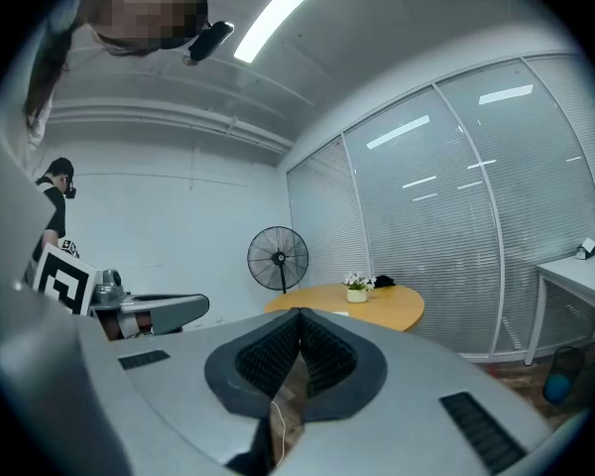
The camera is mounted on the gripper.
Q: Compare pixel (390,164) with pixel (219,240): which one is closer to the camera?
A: pixel (390,164)
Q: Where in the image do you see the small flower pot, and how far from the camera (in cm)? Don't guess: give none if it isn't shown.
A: (357,294), 80.6 cm
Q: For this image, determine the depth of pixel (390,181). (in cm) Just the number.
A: 112.0
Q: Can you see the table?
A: yes
